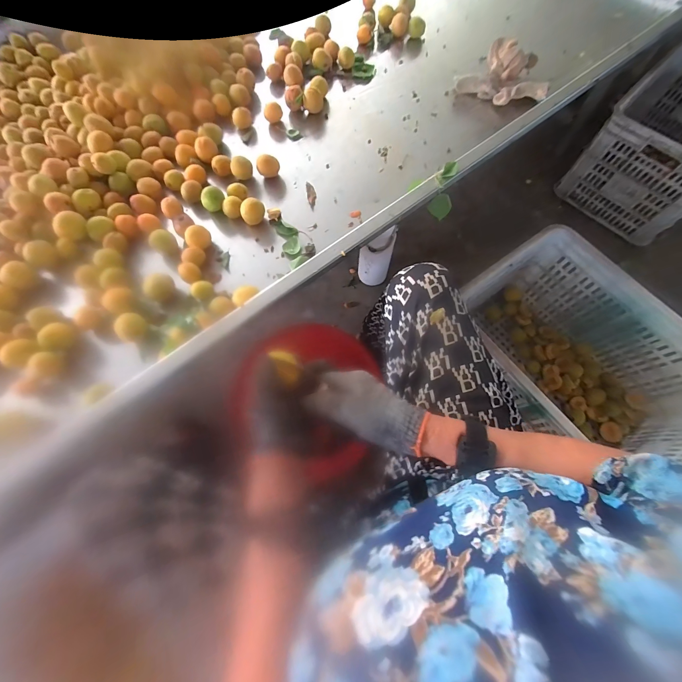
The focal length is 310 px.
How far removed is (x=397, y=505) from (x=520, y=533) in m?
0.147

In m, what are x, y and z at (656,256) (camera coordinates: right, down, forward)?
(0.999, -0.266, 0.980)

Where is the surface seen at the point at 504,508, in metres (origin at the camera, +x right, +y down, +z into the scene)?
(0.128, 0.131, 0.242)

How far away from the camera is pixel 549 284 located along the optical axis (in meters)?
0.800

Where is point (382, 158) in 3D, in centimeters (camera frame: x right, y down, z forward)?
(8.2, -35.8, 61.0)

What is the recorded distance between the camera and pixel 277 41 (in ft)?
2.356

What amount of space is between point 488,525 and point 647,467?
0.155 meters

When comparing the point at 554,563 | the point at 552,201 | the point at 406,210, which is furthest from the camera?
the point at 552,201

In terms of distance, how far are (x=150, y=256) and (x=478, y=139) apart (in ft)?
2.208

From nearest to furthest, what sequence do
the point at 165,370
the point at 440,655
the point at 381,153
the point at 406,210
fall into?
the point at 440,655, the point at 165,370, the point at 406,210, the point at 381,153

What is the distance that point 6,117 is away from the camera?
62.2 cm

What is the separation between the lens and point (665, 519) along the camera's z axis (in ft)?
0.710

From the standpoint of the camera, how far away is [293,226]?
568 mm

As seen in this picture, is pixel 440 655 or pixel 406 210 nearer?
pixel 440 655

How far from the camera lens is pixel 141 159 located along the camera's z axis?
59.0 cm

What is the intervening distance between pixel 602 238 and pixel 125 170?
4.471 ft

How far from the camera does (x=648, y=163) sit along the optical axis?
81.6 cm

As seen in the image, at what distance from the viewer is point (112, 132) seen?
1.953 ft

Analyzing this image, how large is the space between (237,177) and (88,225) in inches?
10.51

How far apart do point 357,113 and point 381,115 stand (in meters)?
0.050

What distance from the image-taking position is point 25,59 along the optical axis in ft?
2.241

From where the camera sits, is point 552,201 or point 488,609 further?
point 552,201
